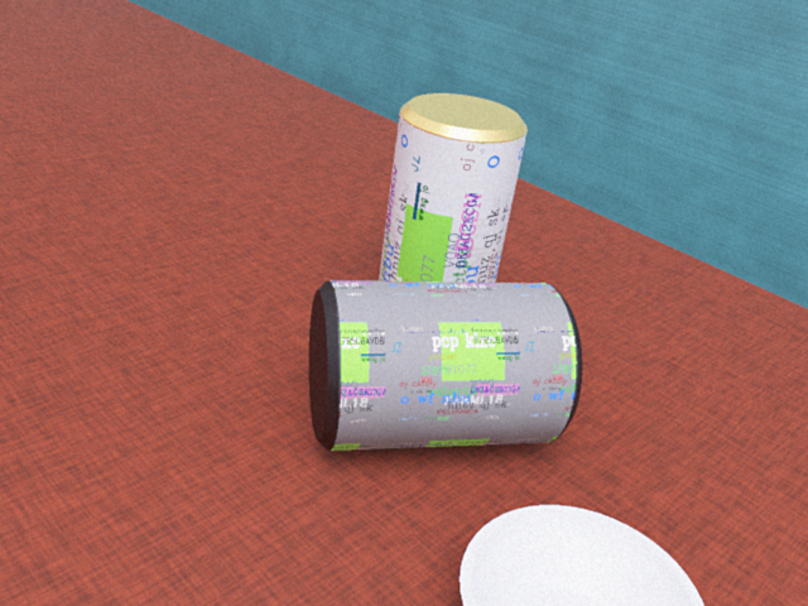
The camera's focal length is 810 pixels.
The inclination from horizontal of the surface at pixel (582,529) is 53 deg.
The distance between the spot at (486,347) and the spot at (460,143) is 11.1 centimeters.
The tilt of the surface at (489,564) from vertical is 43 deg.
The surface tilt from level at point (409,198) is 90 deg.
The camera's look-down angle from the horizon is 30 deg.
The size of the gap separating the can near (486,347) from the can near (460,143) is 3.2 centimeters.
